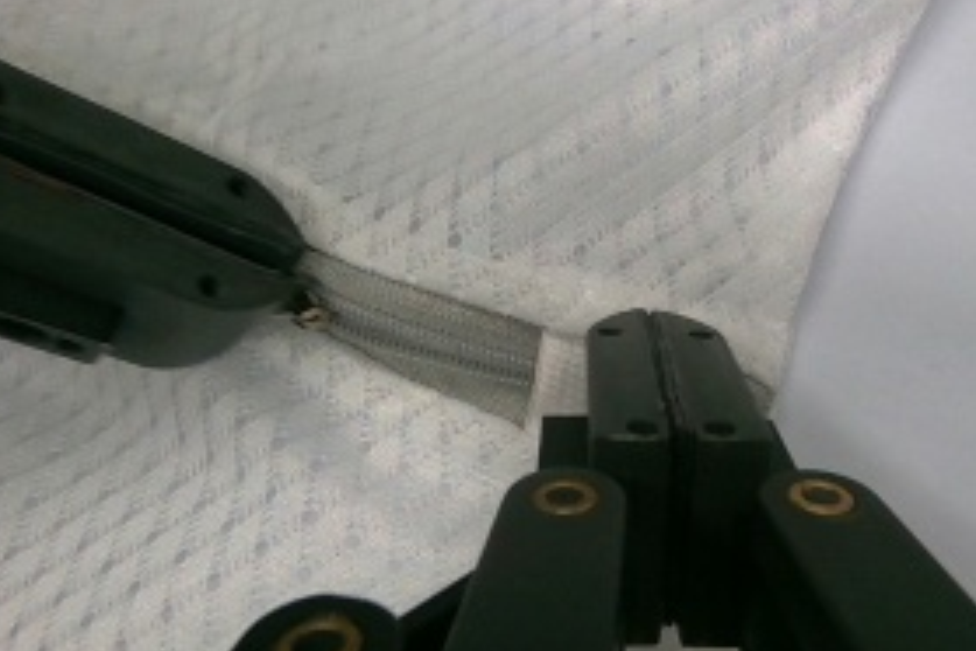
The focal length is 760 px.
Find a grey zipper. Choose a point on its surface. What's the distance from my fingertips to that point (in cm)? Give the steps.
Where the fingertips would meet: pixel (643, 393), depth ≈ 11.2 cm
Grey zipper: pixel (421, 337), depth ≈ 12.4 cm
Ahead = object depth - fingertip depth = 12.4 - 11.2 = 1.2 cm
Right of the fingertips ≈ -3.5 cm
Down from the fingertips ≈ -0.8 cm
Straight-line distance = √(ahead² + right² + down²) = √(1.2² + (-3.5)² + (-0.8)²) = 3.8 cm
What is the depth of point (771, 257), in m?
0.121
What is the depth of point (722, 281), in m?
0.120
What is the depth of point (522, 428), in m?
0.105
